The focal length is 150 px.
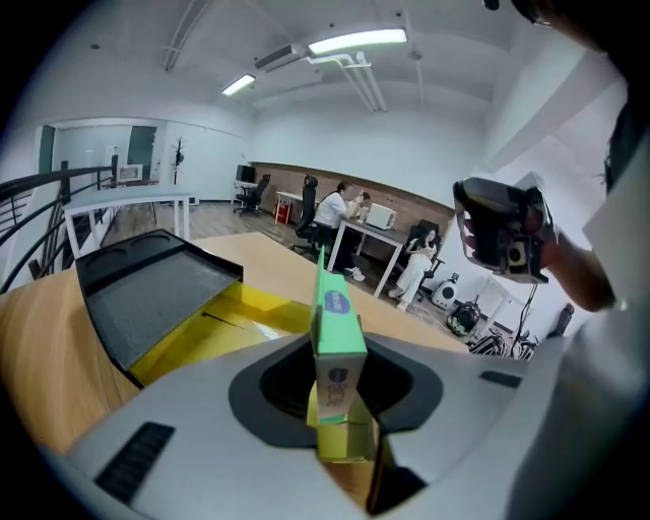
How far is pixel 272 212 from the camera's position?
4.205 m

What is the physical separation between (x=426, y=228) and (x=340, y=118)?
274.1 cm

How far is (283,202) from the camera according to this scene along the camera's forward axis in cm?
369.2

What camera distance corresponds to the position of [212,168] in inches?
137.67

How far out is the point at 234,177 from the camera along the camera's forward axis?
4155 millimetres

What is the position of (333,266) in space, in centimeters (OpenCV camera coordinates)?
(8.3, 12.6, 230.3)

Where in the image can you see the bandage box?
(336,327)

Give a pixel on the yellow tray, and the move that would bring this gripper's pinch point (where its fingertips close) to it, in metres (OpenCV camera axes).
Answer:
[208, 327], offset (-0.188, 0.051, 0.076)

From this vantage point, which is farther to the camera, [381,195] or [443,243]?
[381,195]

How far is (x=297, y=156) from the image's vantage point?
3.244 m

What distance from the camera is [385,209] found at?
1.765 metres

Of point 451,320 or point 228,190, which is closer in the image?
point 451,320

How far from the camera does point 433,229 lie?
7.164 feet

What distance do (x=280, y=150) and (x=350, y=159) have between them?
204.4 centimetres

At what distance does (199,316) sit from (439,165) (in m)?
3.121

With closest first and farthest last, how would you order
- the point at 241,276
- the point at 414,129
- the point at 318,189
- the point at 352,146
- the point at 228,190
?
1. the point at 241,276
2. the point at 414,129
3. the point at 352,146
4. the point at 318,189
5. the point at 228,190

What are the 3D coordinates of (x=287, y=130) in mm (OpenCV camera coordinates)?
(-1021, -3251, 3176)

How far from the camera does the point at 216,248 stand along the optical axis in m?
0.400

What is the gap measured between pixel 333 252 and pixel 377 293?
0.798 metres
